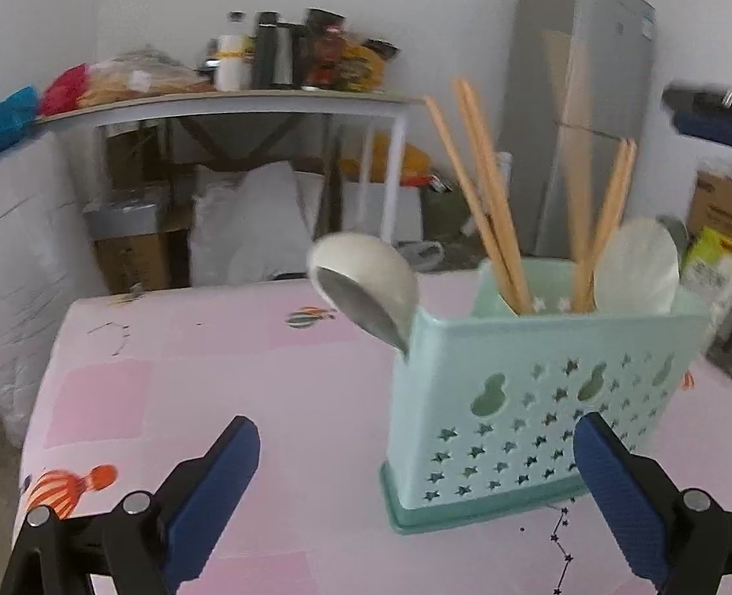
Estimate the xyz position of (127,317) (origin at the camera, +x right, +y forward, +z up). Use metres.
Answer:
(-0.261, 0.381, -0.019)

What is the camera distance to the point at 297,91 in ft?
2.812

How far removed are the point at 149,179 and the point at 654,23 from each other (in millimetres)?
2935

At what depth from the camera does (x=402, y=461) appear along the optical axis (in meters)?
0.192

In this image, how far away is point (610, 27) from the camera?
1477 millimetres

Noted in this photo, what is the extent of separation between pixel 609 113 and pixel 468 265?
117.5cm

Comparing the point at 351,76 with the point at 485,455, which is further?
the point at 351,76

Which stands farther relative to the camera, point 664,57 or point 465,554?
point 664,57

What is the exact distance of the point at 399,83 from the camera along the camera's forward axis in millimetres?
2057

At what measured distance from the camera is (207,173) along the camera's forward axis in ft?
4.795

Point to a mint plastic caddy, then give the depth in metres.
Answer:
(540, 404), 0.168 metres

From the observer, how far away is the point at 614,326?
0.154m

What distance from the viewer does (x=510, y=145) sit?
2152mm

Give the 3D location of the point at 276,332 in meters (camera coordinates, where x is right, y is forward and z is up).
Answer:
(-0.087, 0.383, -0.033)

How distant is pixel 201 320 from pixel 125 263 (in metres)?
0.991

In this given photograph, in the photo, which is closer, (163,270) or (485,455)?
(485,455)

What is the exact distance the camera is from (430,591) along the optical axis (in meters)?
0.169

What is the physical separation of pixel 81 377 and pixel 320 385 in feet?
0.735
